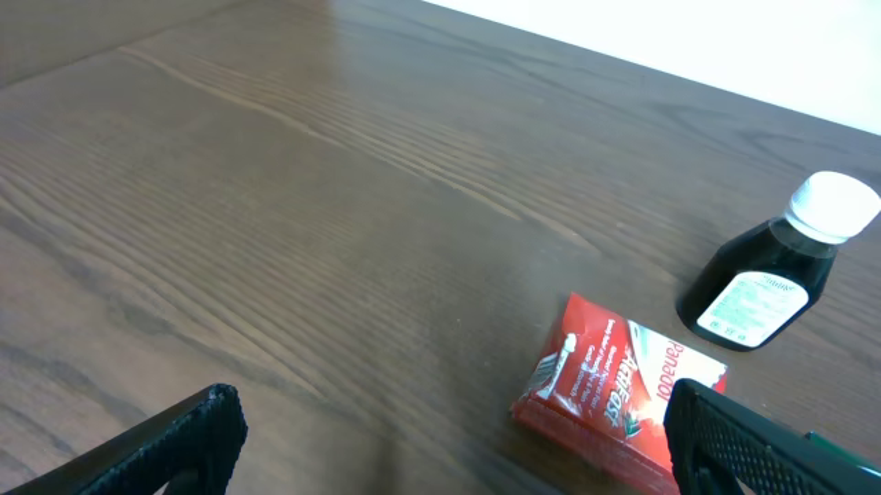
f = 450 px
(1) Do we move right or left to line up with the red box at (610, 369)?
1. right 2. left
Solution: 1
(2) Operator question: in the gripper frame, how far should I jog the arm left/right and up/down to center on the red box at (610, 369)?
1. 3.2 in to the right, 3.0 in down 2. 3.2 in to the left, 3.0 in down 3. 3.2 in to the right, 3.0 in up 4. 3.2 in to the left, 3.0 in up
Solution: 1
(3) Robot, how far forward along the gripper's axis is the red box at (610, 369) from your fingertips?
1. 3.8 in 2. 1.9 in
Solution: 1
